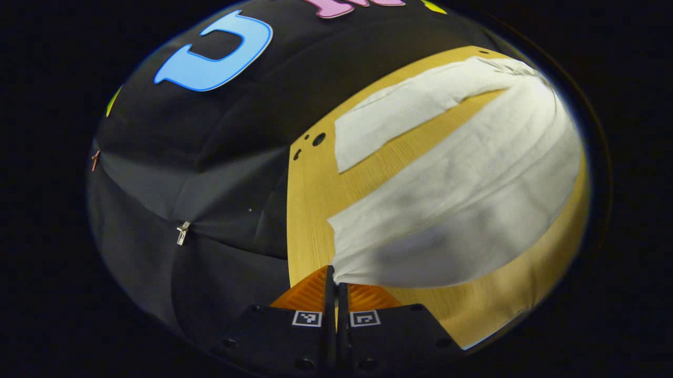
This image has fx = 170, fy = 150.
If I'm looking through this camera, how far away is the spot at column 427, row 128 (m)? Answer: 0.266
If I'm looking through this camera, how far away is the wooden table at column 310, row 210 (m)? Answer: 0.377
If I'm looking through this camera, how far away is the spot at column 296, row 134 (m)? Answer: 0.602
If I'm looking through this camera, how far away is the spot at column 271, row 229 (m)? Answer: 0.664
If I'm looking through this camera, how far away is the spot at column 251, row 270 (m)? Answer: 0.539
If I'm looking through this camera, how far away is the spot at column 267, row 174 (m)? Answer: 0.637
